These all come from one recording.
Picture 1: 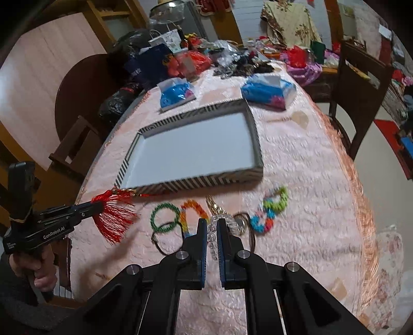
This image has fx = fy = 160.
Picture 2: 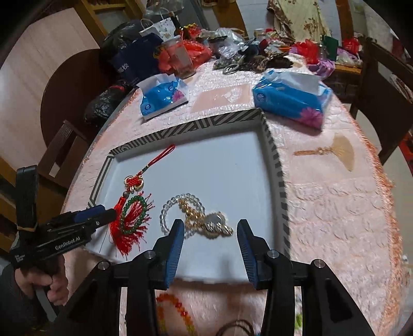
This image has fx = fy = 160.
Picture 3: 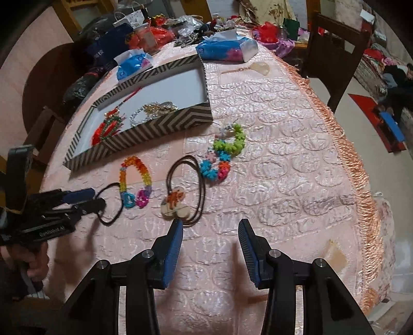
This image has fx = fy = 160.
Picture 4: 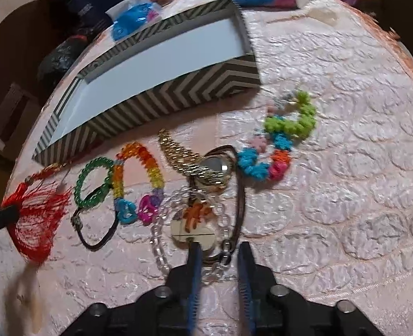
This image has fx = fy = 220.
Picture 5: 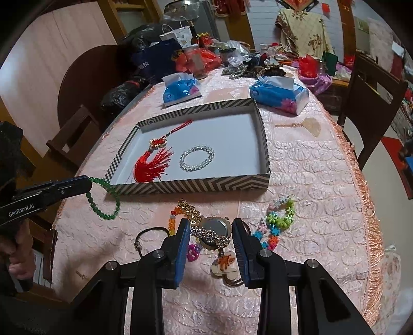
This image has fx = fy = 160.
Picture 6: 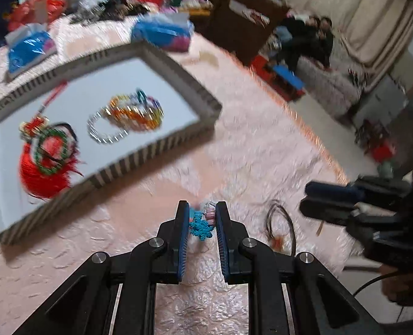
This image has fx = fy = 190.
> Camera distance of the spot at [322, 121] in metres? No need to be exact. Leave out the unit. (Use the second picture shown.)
0.18
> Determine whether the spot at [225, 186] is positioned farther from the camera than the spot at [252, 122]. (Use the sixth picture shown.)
no
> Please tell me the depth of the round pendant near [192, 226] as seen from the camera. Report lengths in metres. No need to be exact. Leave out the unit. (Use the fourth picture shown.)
0.14
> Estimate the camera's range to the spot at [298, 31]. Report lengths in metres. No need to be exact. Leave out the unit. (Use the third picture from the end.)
0.22
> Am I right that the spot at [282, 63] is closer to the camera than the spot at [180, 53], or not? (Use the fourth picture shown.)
yes
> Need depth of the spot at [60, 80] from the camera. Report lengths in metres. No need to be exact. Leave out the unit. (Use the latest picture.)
0.22
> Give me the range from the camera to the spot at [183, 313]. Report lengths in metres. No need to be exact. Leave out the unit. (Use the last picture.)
0.14
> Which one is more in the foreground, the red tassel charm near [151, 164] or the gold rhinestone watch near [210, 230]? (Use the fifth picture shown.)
gold rhinestone watch
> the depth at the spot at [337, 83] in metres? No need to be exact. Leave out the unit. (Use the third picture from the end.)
0.16
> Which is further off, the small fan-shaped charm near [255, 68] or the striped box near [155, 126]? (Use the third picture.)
small fan-shaped charm
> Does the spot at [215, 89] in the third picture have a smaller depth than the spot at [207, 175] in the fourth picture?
no
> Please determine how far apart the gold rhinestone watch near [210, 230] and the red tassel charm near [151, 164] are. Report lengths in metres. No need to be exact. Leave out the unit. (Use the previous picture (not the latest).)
0.25
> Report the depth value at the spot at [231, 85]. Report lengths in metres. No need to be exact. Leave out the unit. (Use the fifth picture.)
0.48
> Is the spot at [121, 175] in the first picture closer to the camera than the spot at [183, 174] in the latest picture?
no
